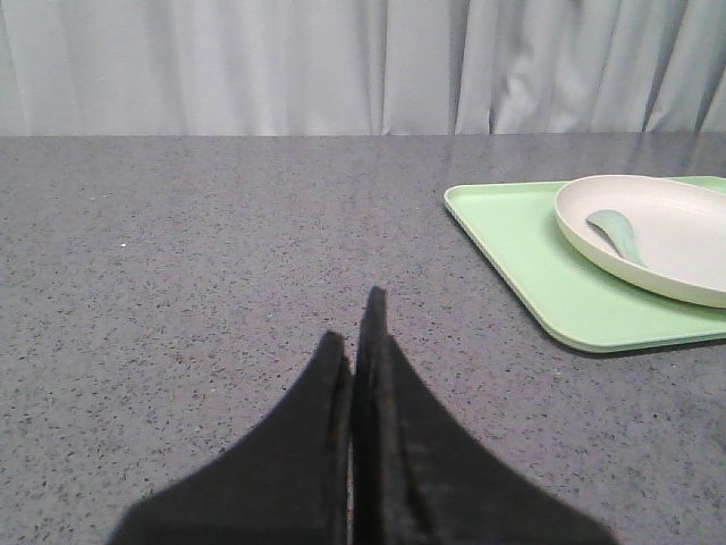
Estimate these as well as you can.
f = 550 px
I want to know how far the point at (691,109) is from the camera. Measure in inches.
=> 34.4 inches.
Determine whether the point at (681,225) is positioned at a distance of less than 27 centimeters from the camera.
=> No.
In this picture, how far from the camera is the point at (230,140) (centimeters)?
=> 71.8 centimeters.
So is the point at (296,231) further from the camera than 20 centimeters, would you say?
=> Yes.
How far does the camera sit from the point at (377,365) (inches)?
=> 4.0 inches.
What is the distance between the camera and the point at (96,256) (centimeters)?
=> 46.0 centimeters.
